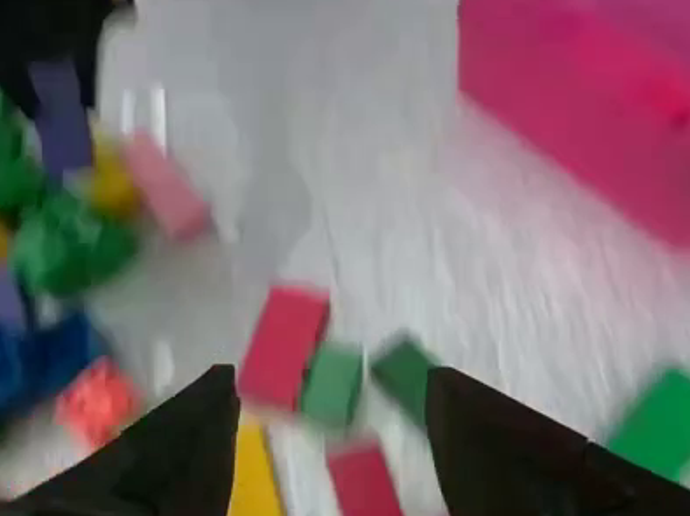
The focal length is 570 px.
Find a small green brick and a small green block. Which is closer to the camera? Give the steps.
Small green brick: at (405, 362), depth ~ 26.2 cm
Small green block: at (676, 415), depth ~ 23.7 cm
Compare the depths: 23.7 < 26.2
Answer: small green block
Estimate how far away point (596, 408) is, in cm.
25.7
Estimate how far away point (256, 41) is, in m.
0.382
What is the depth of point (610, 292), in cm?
28.0
